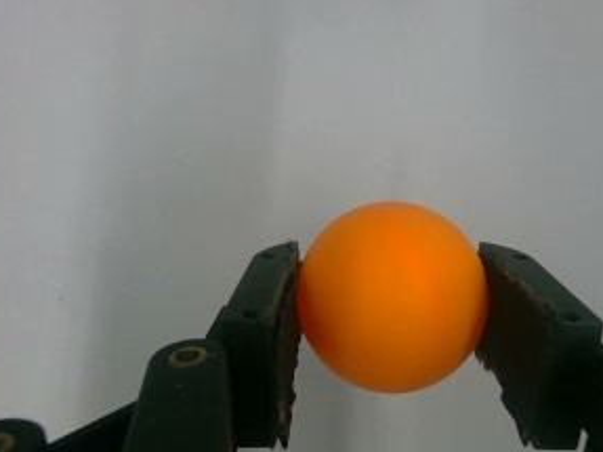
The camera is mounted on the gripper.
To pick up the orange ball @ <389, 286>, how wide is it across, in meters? 0.034 meters.
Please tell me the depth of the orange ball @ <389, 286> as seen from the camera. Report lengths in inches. 3.0 inches.
